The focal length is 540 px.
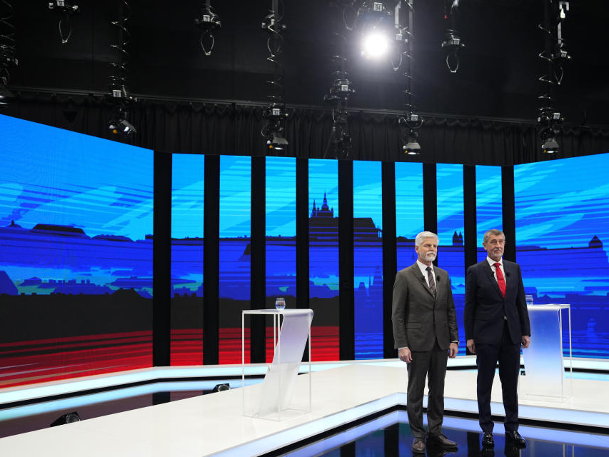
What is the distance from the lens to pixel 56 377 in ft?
20.5

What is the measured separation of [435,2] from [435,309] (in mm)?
5725

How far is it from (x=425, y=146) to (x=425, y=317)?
17.3 ft

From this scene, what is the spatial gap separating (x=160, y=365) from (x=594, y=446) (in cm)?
528

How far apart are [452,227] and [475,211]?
47 centimetres

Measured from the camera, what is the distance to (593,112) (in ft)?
28.4

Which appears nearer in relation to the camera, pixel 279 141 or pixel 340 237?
pixel 279 141

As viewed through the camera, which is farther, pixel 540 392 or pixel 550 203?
pixel 550 203

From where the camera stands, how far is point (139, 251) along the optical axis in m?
7.17

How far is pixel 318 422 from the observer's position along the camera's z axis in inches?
157

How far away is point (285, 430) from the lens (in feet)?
11.9

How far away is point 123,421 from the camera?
12.9 feet

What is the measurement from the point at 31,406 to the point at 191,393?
5.32 ft

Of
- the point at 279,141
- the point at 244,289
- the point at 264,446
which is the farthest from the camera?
the point at 244,289

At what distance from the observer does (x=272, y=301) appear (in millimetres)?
7496

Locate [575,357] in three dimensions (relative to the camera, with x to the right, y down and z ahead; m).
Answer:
(3.78, 1.80, 7.54)

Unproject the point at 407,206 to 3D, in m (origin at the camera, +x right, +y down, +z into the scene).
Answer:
(1.54, -0.33, 8.11)

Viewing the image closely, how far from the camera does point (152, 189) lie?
7352 mm

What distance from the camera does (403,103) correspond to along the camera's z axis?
26.9ft

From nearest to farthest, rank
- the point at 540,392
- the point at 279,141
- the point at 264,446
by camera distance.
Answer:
the point at 264,446 → the point at 540,392 → the point at 279,141

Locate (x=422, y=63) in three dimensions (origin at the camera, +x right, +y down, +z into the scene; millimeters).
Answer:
(1814, -2533, 8341)

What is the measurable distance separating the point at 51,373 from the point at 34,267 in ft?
4.01

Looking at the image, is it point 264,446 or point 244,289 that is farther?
point 244,289
